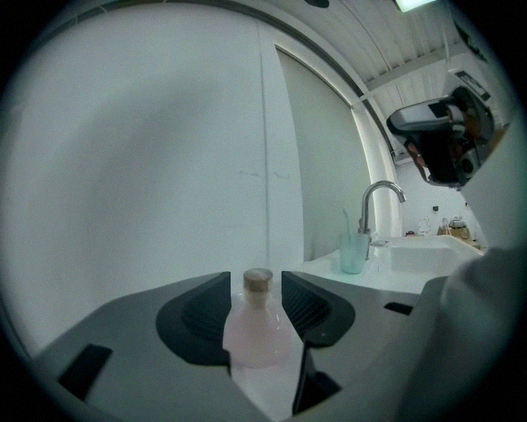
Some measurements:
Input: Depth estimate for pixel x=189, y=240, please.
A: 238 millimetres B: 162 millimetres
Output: B
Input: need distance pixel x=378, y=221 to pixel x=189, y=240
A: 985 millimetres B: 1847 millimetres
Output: B
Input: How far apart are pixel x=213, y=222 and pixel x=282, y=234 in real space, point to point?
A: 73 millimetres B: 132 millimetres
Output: B
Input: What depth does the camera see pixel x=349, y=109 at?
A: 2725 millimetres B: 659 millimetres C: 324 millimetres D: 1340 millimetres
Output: D
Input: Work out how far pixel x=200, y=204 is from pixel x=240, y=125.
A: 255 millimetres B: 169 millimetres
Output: B
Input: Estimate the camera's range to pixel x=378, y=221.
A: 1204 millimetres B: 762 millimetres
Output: A
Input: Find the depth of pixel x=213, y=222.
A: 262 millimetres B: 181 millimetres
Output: B
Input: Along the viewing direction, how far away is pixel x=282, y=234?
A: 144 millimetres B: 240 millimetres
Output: B
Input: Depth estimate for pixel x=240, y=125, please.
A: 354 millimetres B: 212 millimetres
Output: B
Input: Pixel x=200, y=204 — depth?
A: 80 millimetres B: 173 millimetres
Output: B
